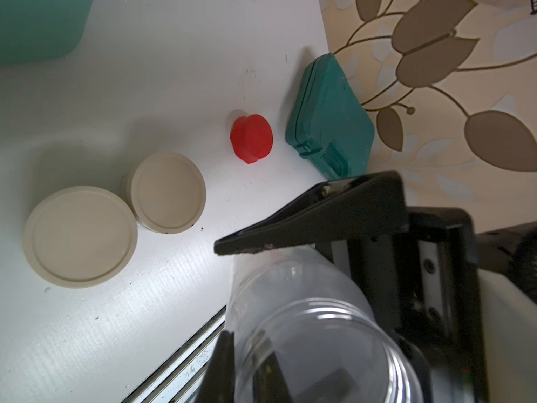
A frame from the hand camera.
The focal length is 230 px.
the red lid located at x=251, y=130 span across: 0.070 meters.
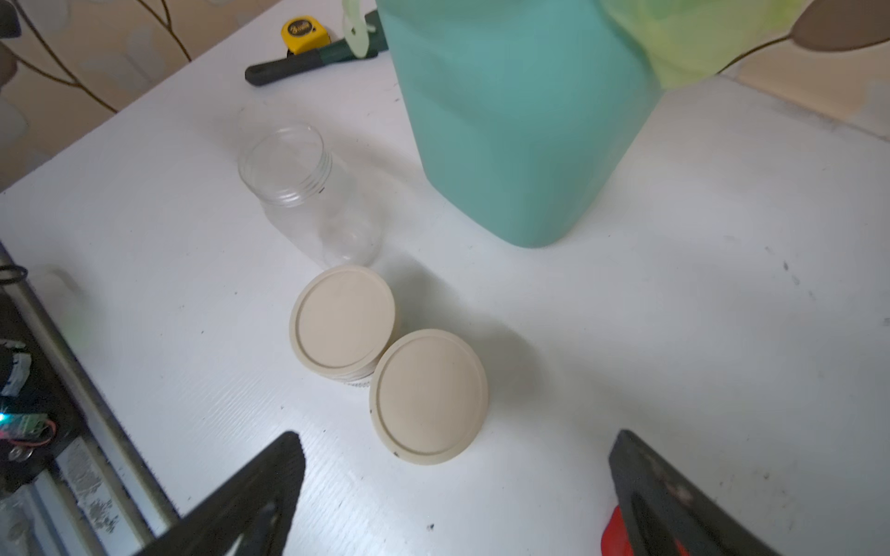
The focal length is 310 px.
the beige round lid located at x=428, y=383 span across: 0.080 meters.
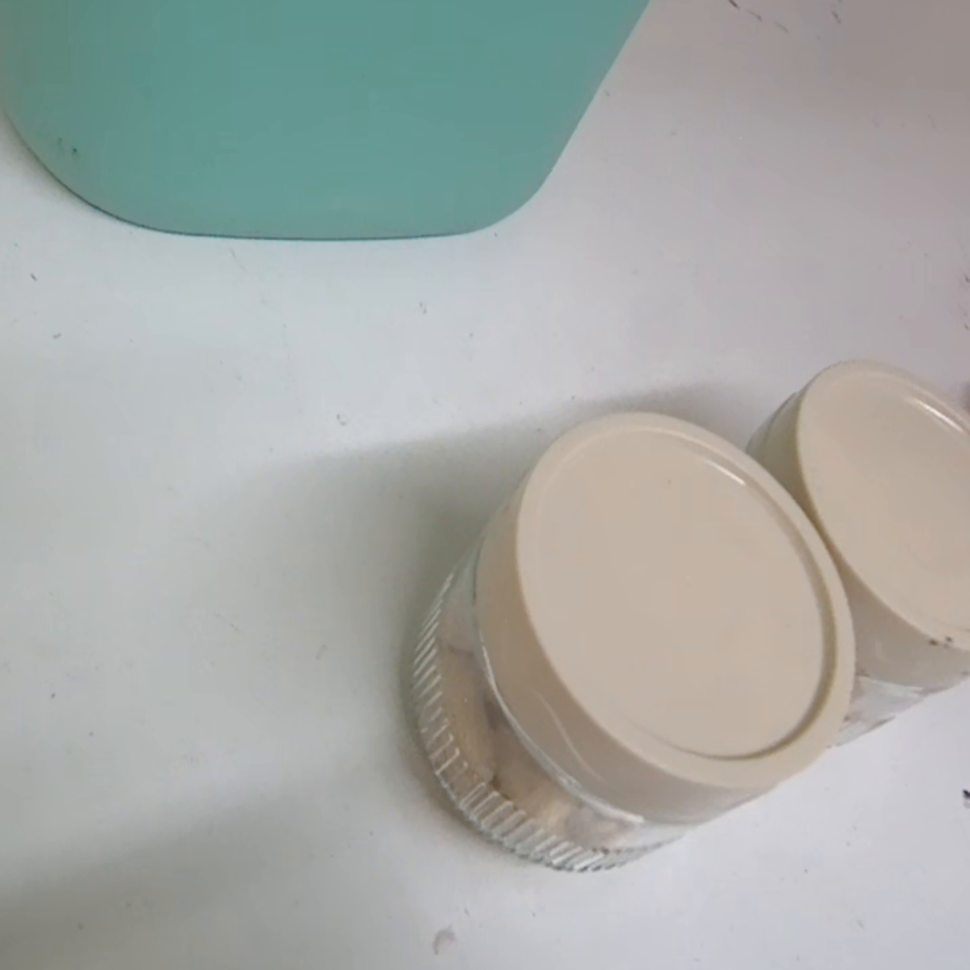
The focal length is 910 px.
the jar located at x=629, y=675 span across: 0.070 meters.
